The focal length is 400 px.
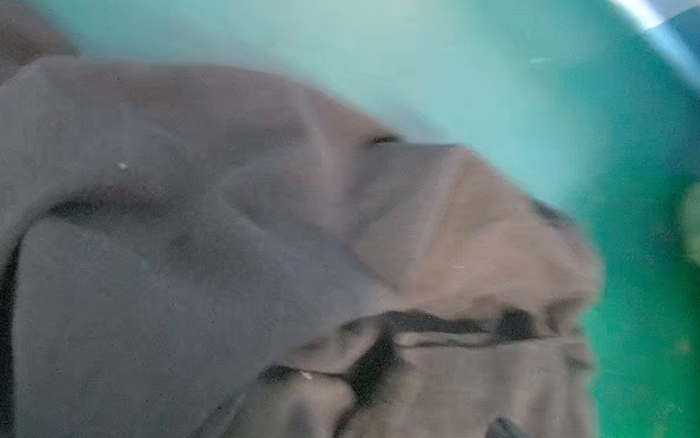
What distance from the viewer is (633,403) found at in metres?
0.388

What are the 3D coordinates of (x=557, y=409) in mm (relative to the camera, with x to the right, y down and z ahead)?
(119, 104, 270)

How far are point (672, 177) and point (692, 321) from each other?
0.132 m

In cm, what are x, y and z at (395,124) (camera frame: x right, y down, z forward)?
(2.6, -5.6, 25.7)

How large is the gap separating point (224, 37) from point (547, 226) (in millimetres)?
206

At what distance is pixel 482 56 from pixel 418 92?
76mm

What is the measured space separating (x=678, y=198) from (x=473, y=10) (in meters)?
0.309

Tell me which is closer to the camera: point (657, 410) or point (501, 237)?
point (501, 237)

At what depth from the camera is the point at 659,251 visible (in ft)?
1.441

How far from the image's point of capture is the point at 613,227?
396 millimetres

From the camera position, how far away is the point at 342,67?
0.237 m

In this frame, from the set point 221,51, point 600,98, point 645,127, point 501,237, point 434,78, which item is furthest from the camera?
point 645,127

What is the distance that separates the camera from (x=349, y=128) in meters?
0.215

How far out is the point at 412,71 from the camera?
27.0cm

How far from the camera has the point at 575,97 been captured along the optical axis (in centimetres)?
38.0

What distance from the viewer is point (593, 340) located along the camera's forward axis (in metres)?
0.363

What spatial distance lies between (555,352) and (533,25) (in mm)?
241

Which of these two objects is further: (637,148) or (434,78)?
(637,148)

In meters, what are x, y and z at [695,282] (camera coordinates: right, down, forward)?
(0.335, 0.055, 0.472)

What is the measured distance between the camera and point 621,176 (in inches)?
16.23

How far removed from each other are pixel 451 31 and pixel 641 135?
254mm

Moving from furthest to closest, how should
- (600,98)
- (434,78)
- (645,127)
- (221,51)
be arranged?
(645,127) > (600,98) > (434,78) > (221,51)
